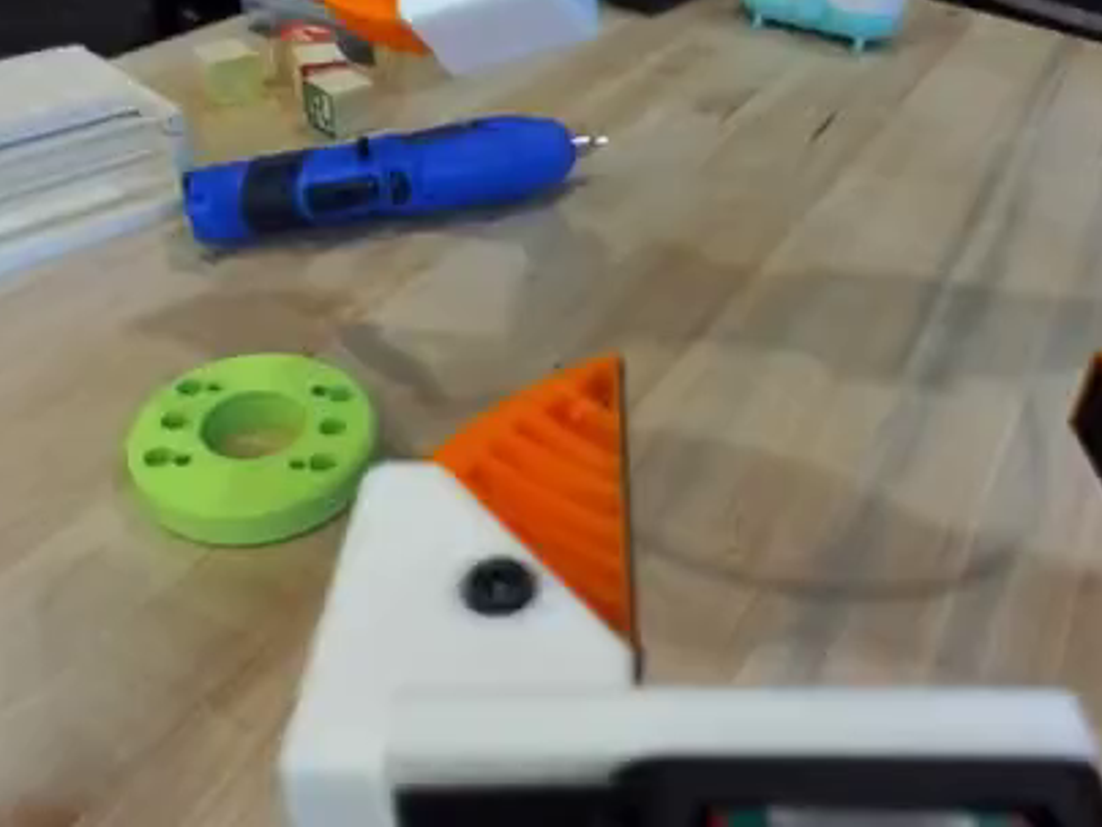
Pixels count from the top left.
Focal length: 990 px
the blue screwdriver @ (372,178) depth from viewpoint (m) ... 0.496
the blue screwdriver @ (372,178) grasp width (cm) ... 4.4
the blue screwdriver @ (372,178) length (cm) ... 20.9
